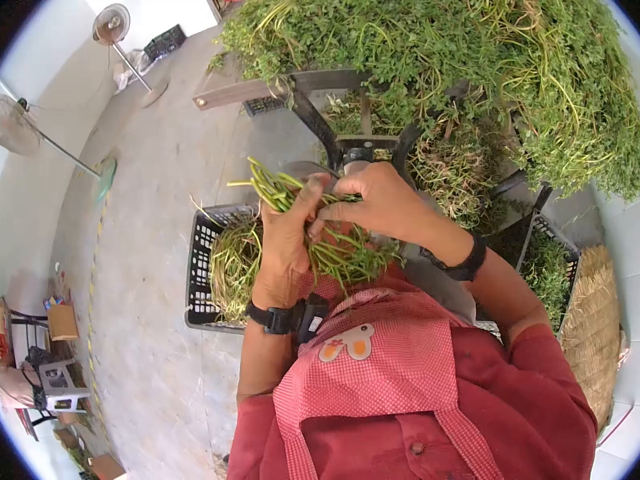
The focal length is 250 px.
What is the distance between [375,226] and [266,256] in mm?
127

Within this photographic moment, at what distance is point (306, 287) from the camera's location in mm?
325

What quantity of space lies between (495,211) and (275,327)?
1.22 m

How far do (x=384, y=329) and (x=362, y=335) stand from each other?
27 millimetres

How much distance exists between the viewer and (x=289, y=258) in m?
0.27

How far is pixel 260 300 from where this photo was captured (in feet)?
0.94

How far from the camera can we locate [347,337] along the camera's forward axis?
0.897 feet

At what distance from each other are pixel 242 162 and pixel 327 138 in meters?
0.80

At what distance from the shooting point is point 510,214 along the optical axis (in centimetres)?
100.9

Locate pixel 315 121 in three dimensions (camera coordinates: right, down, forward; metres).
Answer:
(-0.015, -0.304, 0.583)

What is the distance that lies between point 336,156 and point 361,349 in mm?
616

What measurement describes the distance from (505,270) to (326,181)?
0.24 meters

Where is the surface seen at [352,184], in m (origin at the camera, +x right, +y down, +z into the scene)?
(0.034, -0.058, 0.251)

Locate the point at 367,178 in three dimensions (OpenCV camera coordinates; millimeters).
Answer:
(47, -62, 238)

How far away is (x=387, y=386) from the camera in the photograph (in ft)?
0.64

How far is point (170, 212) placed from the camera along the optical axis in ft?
4.26

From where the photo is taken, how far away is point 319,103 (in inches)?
52.54

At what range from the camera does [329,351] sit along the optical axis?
9.82 inches
